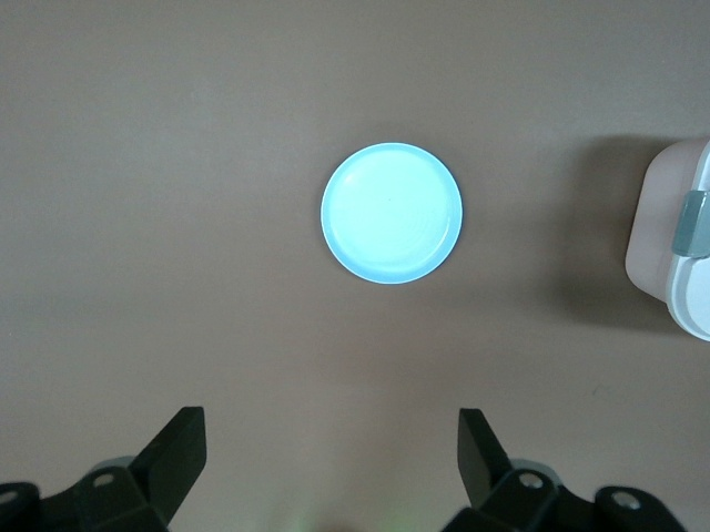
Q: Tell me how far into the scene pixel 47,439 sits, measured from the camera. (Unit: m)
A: 0.689 m
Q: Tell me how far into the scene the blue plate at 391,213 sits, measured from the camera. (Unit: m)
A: 0.580 m
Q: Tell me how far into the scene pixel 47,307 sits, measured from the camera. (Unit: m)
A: 0.641 m
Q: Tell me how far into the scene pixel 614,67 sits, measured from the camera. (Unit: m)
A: 0.533 m
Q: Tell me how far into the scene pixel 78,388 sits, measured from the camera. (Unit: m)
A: 0.667 m
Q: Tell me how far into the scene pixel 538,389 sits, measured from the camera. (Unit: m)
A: 0.627 m
